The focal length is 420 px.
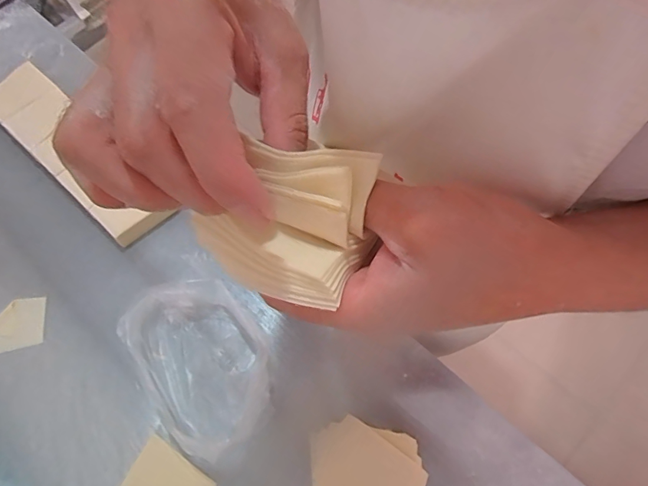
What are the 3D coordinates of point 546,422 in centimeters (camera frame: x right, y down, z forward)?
(70.4, 56.8, 129.3)

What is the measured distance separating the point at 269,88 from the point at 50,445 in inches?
22.89

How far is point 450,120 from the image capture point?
7.46 inches

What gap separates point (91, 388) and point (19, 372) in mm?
102

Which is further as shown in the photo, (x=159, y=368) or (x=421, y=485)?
(x=159, y=368)

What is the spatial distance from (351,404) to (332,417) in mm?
27

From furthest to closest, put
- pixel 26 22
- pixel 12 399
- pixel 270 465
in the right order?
pixel 26 22
pixel 12 399
pixel 270 465

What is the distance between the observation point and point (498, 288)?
0.543ft

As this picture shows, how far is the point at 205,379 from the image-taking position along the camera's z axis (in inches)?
21.98

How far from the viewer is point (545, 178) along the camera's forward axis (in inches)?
7.60

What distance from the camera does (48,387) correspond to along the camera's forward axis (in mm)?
570

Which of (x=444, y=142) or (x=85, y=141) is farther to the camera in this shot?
(x=444, y=142)

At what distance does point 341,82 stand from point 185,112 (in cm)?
7.1

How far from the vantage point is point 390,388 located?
0.54 m

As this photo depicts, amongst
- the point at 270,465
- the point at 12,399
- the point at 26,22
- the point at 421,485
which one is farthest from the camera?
the point at 26,22

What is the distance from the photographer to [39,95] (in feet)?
2.42

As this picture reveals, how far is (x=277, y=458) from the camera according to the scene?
513mm

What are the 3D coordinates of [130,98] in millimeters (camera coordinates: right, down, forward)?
(-69, -51, 151)

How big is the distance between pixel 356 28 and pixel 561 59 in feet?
0.24

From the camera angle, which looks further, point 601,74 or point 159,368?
point 159,368

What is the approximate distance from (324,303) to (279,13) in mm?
134

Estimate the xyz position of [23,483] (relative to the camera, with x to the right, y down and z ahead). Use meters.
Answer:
(-0.366, 0.295, 0.525)

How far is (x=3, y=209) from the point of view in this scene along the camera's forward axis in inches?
27.24
